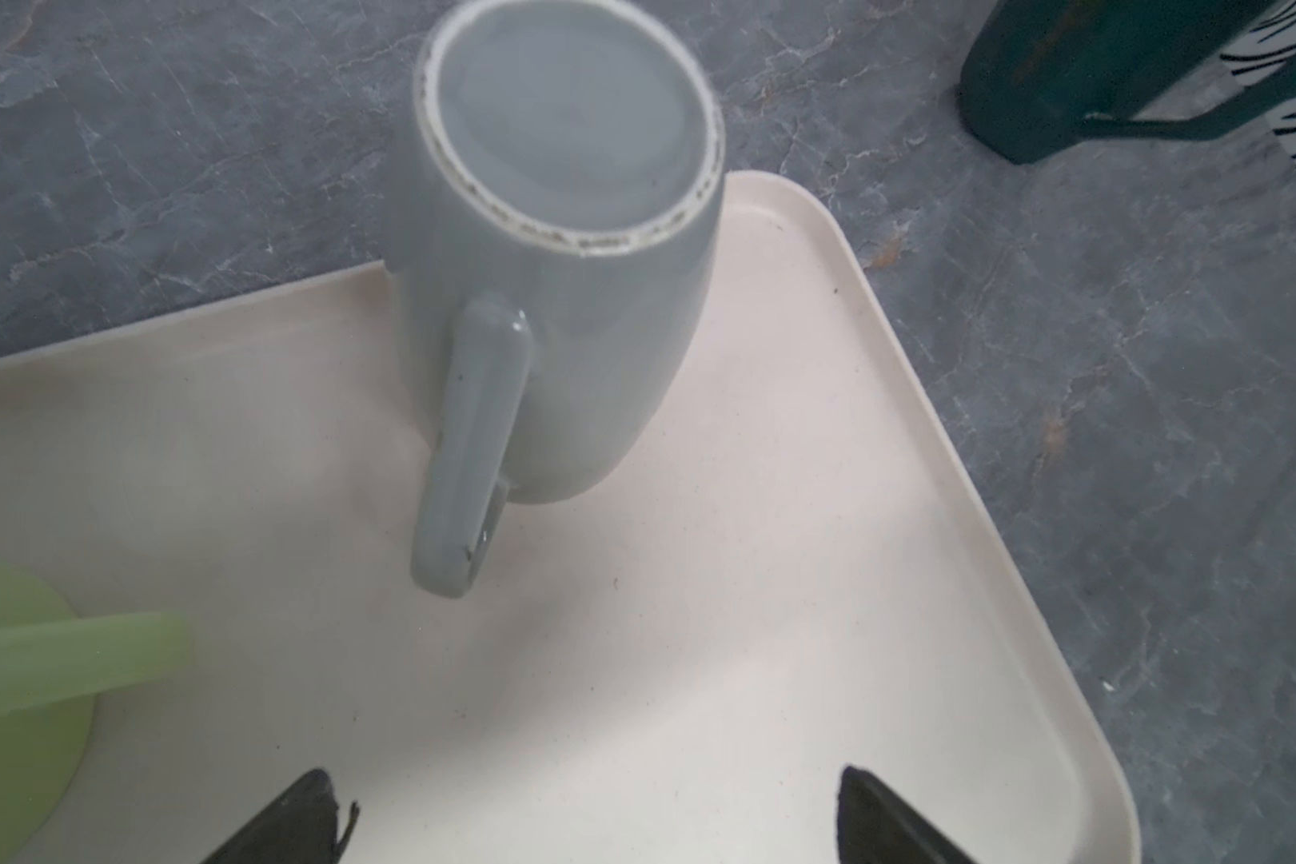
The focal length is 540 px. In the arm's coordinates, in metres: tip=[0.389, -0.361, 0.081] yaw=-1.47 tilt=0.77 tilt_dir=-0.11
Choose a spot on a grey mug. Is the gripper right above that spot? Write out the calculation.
Grey mug: pixel (558, 348)
Where the gripper would land: (546, 731)
Offset right in the image ≈ -0.009 m (measured in the arm's xy plane; from this camera angle, the point appears right of the landing spot)
Offset up in the image ≈ 0.071 m
Image right, in the arm's axes = (cos(yaw), sin(yaw)) = (cos(-1.47), sin(-1.47)) = (0.101, -0.995)
Image up, in the arm's axes = (-sin(yaw), cos(yaw)) = (0.995, 0.101)
Move = offset right × image right + offset up × image up = -0.009 × (0.101, -0.995) + 0.071 × (0.995, 0.101) = (0.070, 0.016) m
Target = tip + move = (0.389, -0.361) + (0.070, 0.016) = (0.459, -0.345) m
Distance to move = √(0.070² + 0.016²) = 0.072 m
Lined up (within 0.02 m)? 0.072 ≥ 0.02, so no
